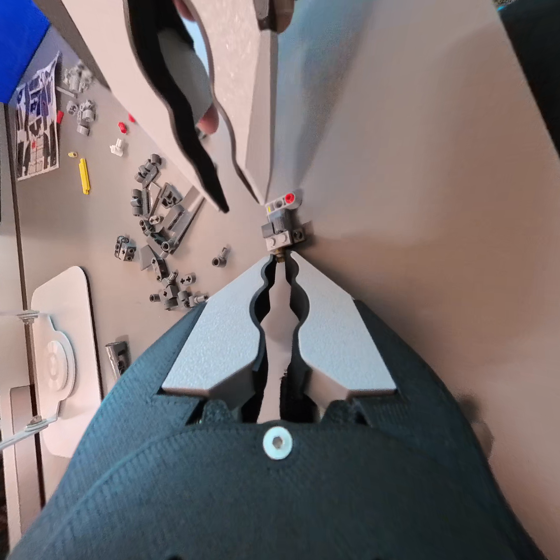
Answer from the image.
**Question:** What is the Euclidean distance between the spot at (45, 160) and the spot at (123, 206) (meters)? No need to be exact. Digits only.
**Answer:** 0.22

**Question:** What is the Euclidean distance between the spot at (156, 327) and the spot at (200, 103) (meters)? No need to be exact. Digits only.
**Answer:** 0.18

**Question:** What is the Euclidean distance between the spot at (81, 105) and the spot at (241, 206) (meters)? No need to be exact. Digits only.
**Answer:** 0.27

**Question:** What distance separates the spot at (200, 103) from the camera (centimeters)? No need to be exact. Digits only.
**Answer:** 12

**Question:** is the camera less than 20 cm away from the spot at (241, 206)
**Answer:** yep

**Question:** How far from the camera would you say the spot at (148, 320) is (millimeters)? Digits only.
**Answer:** 223

